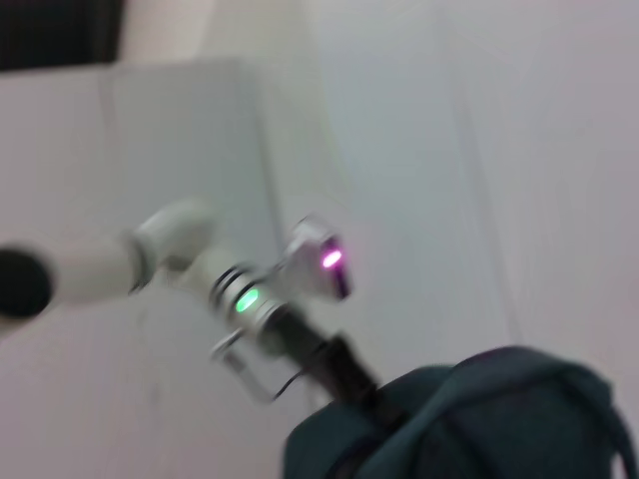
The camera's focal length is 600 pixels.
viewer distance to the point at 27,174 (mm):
1073
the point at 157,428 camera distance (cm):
105.0
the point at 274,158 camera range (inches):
45.8
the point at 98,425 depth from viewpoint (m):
1.030
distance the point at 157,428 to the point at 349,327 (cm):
37.7
